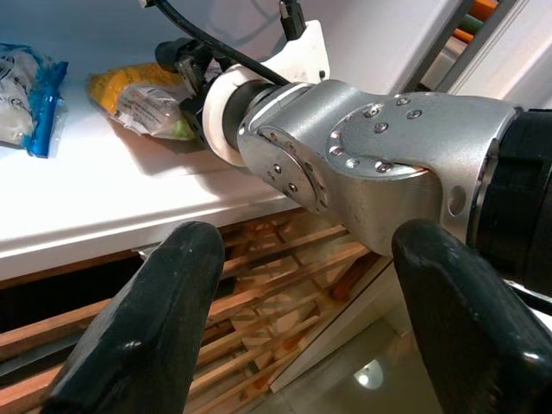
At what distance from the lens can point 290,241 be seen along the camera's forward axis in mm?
308

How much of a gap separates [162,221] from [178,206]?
0.01 m

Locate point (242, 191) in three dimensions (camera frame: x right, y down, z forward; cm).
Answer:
(-2.8, -1.2, 27.3)

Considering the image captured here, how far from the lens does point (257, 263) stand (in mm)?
270

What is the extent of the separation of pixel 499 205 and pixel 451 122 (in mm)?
31

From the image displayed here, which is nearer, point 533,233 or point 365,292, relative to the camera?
point 533,233

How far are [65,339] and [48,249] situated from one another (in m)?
0.05

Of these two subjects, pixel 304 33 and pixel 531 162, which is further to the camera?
pixel 304 33

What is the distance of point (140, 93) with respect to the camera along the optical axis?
251mm

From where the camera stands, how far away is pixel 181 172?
10.03 inches

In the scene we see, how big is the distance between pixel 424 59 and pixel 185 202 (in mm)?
205

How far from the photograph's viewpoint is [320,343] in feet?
2.16

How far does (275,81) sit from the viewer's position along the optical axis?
19.5cm

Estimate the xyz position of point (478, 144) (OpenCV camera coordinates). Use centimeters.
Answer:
(6.1, -1.9, 10.6)

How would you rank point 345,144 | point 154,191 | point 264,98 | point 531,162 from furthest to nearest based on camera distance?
point 154,191, point 264,98, point 345,144, point 531,162

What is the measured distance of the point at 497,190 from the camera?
10.5 centimetres

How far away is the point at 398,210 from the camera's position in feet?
0.41

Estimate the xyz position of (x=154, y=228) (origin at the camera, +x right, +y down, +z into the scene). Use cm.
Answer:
(-8.3, 1.5, 23.3)

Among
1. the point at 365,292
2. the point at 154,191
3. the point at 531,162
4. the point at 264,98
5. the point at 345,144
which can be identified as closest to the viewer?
the point at 531,162

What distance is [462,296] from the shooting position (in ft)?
0.21

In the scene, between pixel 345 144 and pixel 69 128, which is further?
pixel 69 128

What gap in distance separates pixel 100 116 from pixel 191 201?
0.10 meters

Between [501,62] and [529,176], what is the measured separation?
0.15 metres
